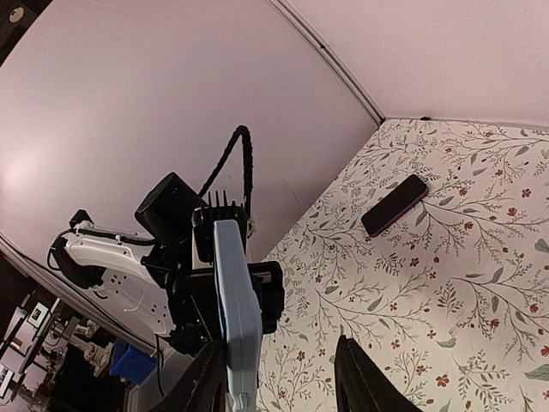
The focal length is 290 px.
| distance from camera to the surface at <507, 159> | 38 centimetres. |
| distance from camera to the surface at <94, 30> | 55 centimetres. |
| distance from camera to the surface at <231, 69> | 69 centimetres. |
